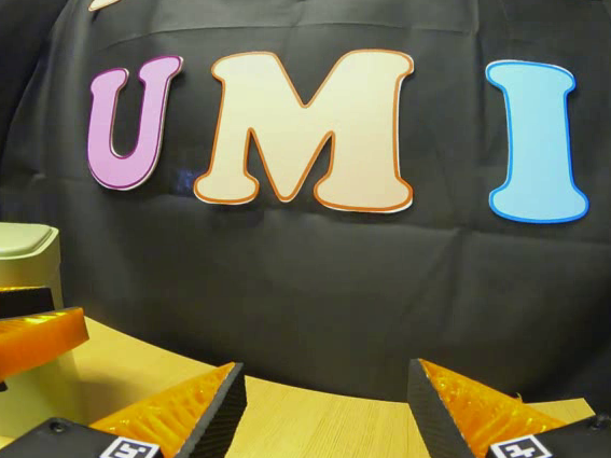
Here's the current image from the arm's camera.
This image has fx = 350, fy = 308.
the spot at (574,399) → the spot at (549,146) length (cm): 53.7
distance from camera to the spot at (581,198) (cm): 41.9
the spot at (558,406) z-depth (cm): 44.1
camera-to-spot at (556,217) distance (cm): 43.3
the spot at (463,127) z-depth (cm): 46.6
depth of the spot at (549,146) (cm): 43.1
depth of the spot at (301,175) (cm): 52.5
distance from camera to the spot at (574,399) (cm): 45.2
